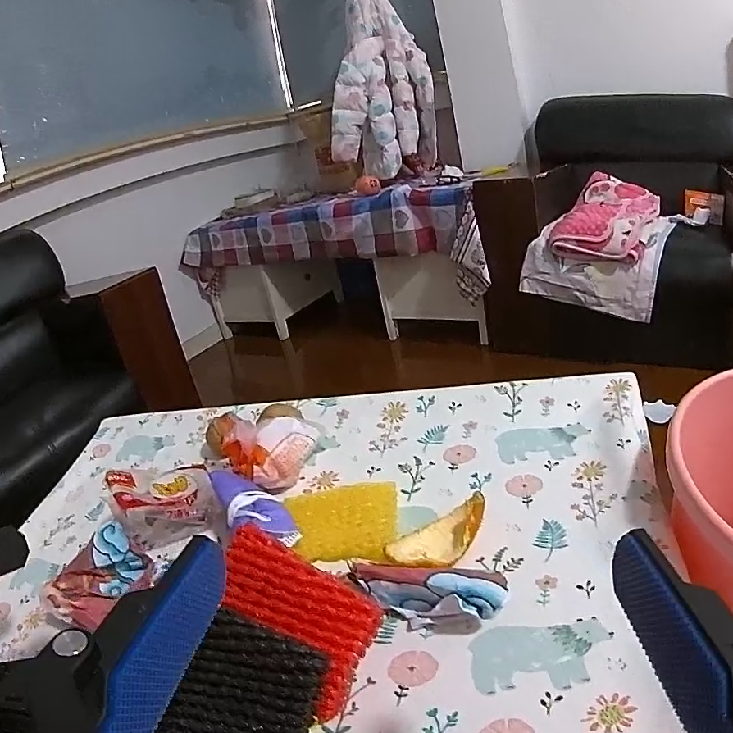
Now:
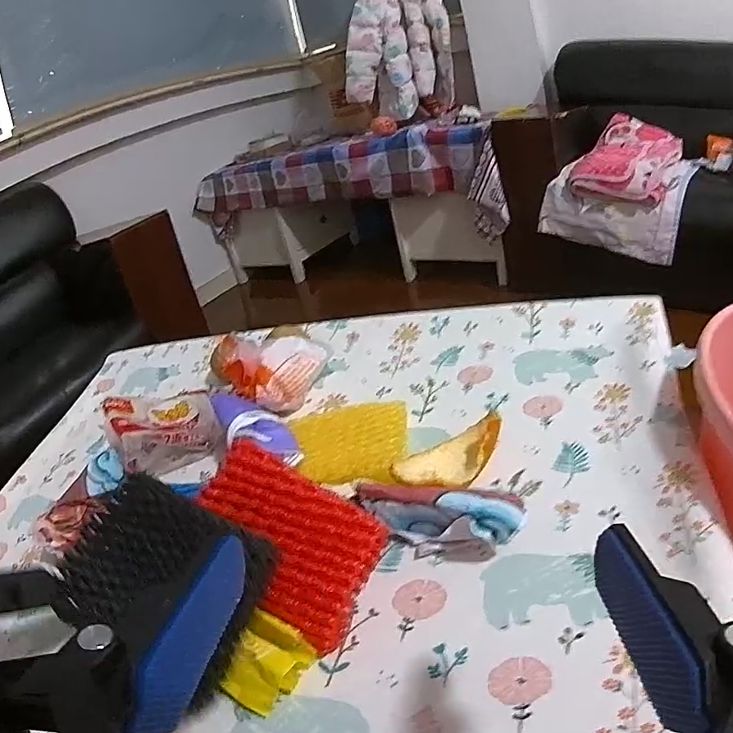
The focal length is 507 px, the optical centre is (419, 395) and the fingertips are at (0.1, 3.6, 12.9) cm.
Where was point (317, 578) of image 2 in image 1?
[319, 652]
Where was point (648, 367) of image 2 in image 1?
[623, 445]
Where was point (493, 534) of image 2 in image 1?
[479, 611]
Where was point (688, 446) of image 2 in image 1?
[660, 521]
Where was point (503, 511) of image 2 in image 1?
[487, 590]
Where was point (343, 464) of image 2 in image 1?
[338, 543]
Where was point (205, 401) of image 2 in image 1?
[203, 476]
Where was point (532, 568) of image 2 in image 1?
[515, 639]
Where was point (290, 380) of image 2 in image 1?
[285, 459]
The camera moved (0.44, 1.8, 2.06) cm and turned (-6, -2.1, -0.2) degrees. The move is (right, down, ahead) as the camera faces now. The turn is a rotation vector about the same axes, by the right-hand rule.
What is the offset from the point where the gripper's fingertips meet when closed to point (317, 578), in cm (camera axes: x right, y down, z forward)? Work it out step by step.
In image 1: (319, 652)
Lens distortion: too large to triangulate
Estimated depth ≈ 18.6 cm
Right of the camera ≈ -4.0 cm
Down from the camera ≈ 7.1 cm
Offset = (right, down, depth) − fingertips = (-4.0, 7.1, 18.6) − (0.1, 3.6, 12.9) = (-4.1, 3.5, 5.7) cm
Would the fingertips close on that exact spot? no
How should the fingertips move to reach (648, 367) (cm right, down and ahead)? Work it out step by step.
In image 1: (623, 445)
Lens distortion: too large to triangulate
Estimated depth ≈ 29.3 cm
Right of the camera ≈ 14.3 cm
Down from the camera ≈ -1.8 cm
Offset = (right, down, depth) − fingertips = (14.3, -1.8, 29.3) − (0.1, 3.6, 12.9) = (14.2, -5.4, 16.4) cm
Would the fingertips close on that exact spot? no
